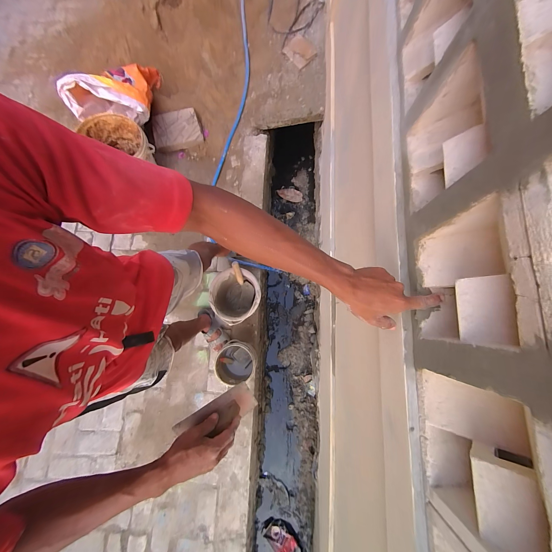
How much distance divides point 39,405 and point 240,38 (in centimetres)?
182.8

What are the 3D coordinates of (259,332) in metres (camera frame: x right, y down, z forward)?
(-0.086, 0.298, 1.244)

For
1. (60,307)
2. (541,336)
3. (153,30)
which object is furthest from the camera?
(153,30)

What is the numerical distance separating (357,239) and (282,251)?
0.653 meters

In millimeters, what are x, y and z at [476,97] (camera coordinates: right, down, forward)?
(289, -258, 341)

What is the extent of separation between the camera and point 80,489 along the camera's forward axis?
35.1cm

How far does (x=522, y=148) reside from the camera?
0.716 feet

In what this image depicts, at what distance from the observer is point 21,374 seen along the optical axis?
203 mm

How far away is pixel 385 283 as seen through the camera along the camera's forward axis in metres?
0.355

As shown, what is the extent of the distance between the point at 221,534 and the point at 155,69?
7.595 feet

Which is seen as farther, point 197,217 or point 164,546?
point 164,546

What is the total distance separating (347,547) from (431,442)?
2.263 feet

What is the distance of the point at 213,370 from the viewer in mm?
1190

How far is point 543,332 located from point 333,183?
922 millimetres

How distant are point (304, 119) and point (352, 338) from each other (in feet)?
3.828

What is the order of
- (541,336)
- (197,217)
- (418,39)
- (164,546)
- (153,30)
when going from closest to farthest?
(541,336), (197,217), (418,39), (164,546), (153,30)

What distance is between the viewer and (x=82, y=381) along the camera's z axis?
0.302m

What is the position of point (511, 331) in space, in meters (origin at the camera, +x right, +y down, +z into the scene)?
(0.254, 0.060, 0.255)

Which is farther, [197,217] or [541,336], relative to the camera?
[197,217]

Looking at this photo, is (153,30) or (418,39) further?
(153,30)

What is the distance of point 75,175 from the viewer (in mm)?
212

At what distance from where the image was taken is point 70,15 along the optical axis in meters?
1.480

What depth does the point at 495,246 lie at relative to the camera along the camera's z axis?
0.309 meters
